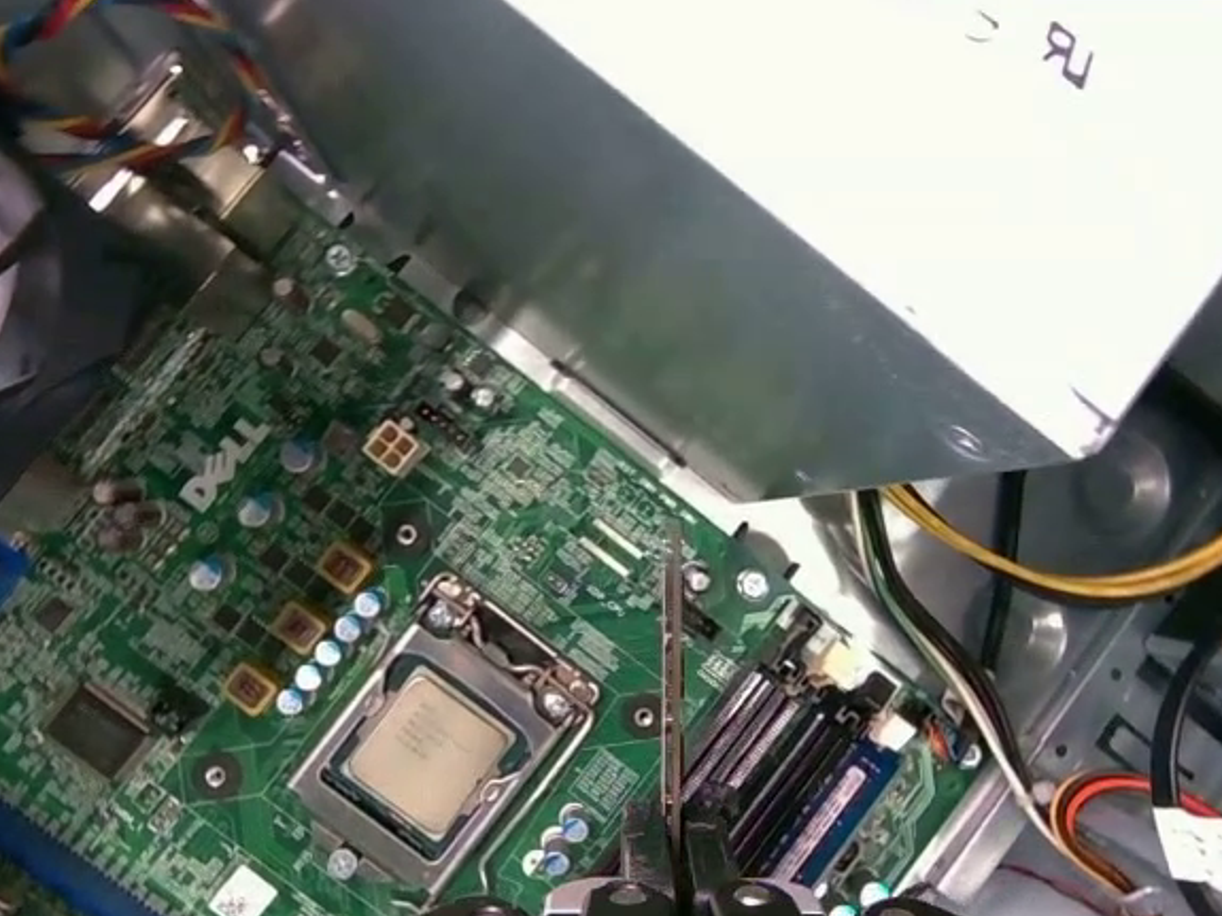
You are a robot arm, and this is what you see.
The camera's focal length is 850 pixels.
How wide is the CPU socket, so I know how far to open the claw? Report lengths in centimeters.
about 4.7 cm

Tell me how long the CPU socket is, end to end. Report lengths in centimeters.
about 6.8 cm

For this image, determine the depth of the green board seen at (x=519, y=502). Report lengths in centimeters.
about 21.5 cm

Compute the depth of the CPU socket in camera coordinates. Report lengths in centimeters.
about 20.5 cm

